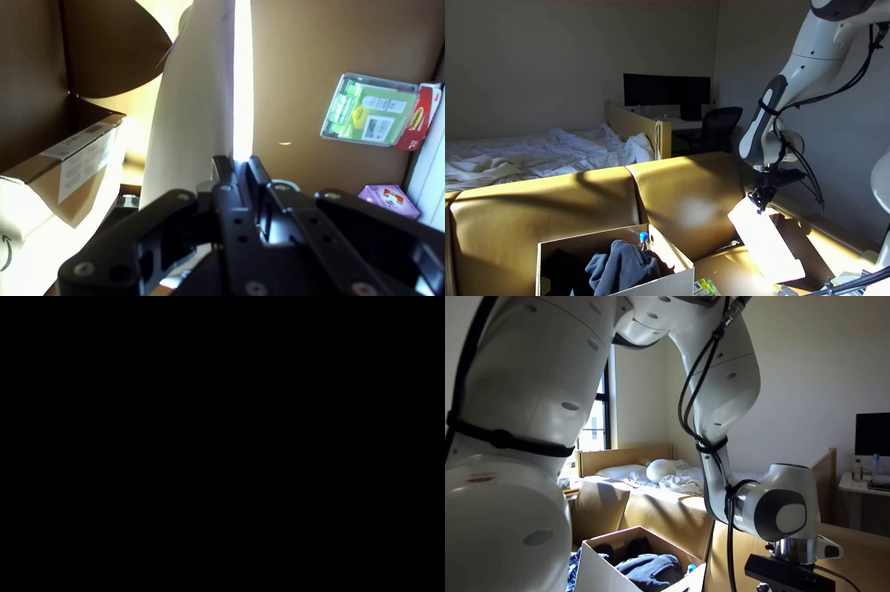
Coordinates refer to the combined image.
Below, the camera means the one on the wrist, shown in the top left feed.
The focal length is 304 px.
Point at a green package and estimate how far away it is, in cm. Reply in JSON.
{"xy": [372, 110], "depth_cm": 42.7}
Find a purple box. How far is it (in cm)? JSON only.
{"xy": [389, 200], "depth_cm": 49.3}
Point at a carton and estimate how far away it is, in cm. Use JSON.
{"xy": [48, 217], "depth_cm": 30.0}
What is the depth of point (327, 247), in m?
0.086
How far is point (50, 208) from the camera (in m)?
0.296
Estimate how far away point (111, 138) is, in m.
0.398
